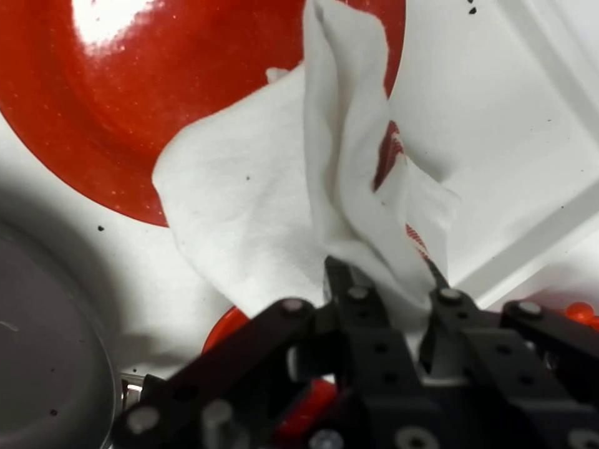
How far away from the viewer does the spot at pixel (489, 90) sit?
31.2 cm.
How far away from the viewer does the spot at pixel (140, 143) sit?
30.9 cm.
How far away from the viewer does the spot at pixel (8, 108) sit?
28.0 cm.
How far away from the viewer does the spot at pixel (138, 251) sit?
34.3 cm.
